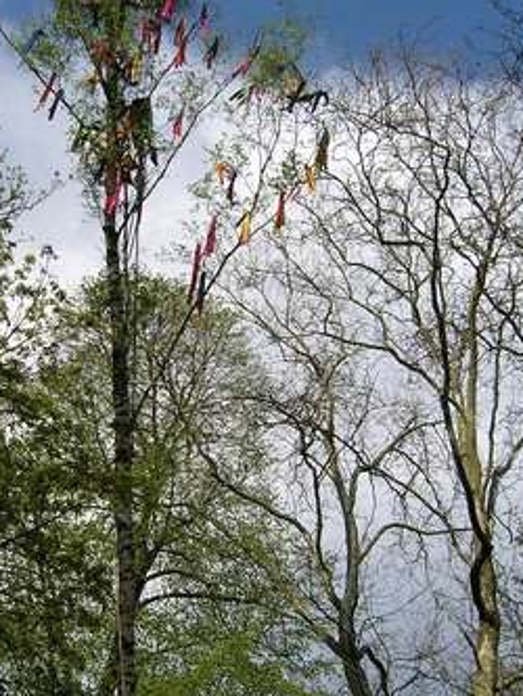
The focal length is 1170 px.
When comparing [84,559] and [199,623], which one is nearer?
[84,559]

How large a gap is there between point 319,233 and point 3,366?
22.2 feet

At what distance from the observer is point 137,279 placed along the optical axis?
37.5 feet

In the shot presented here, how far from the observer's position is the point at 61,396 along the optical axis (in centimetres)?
1480

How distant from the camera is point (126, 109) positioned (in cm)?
1158

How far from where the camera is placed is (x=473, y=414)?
17.1 meters

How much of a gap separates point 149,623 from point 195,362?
475 centimetres

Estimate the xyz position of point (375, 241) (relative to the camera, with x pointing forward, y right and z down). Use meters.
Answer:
(17.64, 1.68, -1.58)

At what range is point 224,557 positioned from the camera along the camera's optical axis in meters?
19.8

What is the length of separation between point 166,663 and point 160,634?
57 centimetres

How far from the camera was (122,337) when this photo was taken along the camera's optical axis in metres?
10.9

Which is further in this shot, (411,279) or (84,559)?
(411,279)

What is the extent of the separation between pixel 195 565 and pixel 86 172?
10102mm

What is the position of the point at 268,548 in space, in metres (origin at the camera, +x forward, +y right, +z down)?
(19.46, 0.12, 3.35)

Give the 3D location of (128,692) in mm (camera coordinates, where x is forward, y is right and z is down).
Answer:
(9554, -1098, 2862)

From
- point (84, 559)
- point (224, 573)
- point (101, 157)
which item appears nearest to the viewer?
point (101, 157)

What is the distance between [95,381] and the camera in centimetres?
1932

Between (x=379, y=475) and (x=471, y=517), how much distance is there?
277cm

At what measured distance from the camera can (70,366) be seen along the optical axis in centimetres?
1482

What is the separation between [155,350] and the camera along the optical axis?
1922cm

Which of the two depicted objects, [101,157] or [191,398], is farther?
[191,398]

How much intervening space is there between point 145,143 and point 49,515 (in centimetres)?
441

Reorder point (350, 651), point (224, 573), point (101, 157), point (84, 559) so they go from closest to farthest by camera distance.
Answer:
1. point (101, 157)
2. point (84, 559)
3. point (350, 651)
4. point (224, 573)
